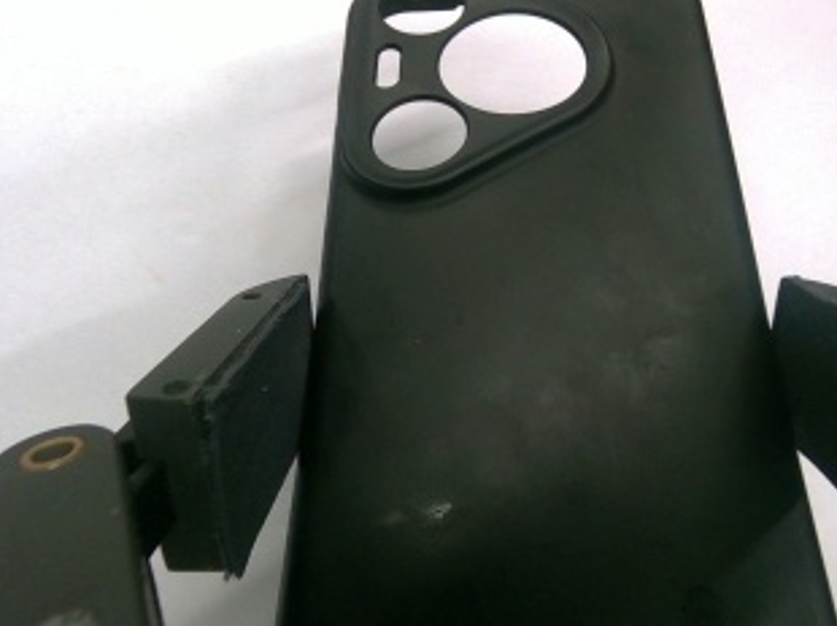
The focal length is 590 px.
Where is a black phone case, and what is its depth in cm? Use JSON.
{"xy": [549, 481], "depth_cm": 8.5}
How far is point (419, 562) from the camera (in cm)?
8.1
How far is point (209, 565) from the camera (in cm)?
7.0
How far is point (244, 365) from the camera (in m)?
0.072
